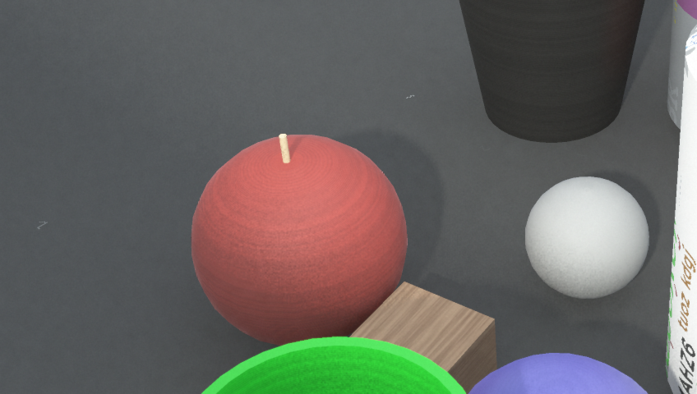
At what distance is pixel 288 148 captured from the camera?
44.3 centimetres

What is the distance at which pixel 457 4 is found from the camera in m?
0.649

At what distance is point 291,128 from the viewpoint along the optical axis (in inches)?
22.88

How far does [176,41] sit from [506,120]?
17.9 centimetres

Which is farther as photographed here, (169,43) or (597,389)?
(169,43)

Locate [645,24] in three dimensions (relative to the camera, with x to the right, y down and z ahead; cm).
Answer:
(13.6, -7.9, 61.8)

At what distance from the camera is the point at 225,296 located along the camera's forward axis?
1.462 ft

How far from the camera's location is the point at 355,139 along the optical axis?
570mm

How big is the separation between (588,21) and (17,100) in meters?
0.267

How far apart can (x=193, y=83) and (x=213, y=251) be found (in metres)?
0.190

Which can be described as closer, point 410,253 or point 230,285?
point 230,285

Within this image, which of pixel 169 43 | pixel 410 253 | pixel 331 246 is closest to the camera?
pixel 331 246

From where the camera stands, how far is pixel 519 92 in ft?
1.769

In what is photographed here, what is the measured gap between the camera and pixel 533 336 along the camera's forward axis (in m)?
0.468

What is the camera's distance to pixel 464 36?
625 millimetres

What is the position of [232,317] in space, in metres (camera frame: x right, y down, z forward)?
(-0.039, 0.040, 0.452)

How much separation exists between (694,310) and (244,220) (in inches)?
5.63

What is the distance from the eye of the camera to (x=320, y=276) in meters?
0.433

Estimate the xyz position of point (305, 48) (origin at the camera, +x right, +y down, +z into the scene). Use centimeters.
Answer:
(-2.0, -6.9, 63.1)

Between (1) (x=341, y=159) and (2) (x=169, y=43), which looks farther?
(2) (x=169, y=43)

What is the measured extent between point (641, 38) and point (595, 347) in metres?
0.199

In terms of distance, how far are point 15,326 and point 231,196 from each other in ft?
0.369

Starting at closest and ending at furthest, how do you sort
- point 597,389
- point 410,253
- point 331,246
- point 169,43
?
point 597,389 < point 331,246 < point 410,253 < point 169,43
